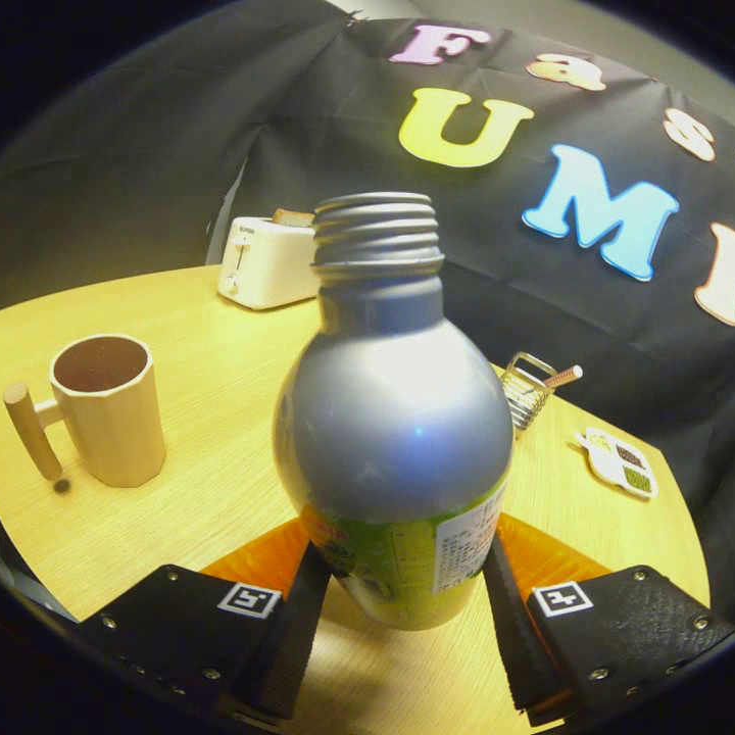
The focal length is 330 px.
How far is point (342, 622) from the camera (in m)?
0.170
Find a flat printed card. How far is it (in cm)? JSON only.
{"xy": [618, 461], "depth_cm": 41.4}
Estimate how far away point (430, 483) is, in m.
0.067
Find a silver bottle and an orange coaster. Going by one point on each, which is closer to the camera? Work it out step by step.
Silver bottle: at (393, 420), depth ≈ 6.6 cm
Orange coaster: at (255, 559), depth ≈ 9.4 cm
Comparison: 6.6 < 9.4
Closer to the camera: silver bottle
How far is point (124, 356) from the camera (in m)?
0.213
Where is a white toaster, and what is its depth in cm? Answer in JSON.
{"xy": [265, 262], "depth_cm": 49.0}
